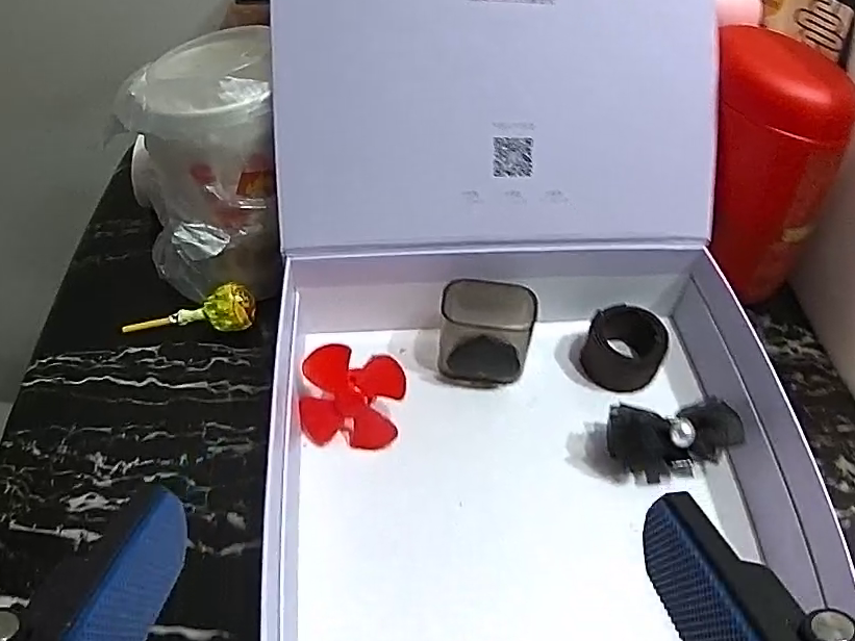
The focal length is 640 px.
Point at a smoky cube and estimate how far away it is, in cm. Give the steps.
Position in the image: (487, 333)
Edge pixels: (481, 387), (491, 280)
Span in the image = √((491 − 481)² + (387 − 280)²) = 107 px
Real span ≈ 5.4 cm
Distance = focal length × real span / span in the image = 640 × 5.4 / 107 = 32.3 cm
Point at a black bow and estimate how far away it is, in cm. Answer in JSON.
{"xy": [668, 437], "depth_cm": 26.8}
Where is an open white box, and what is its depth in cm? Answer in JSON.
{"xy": [768, 390], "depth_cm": 26.3}
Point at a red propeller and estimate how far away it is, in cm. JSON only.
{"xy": [352, 398], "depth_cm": 29.0}
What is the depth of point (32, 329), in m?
0.684
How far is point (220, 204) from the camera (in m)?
0.313
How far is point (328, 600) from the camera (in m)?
0.247
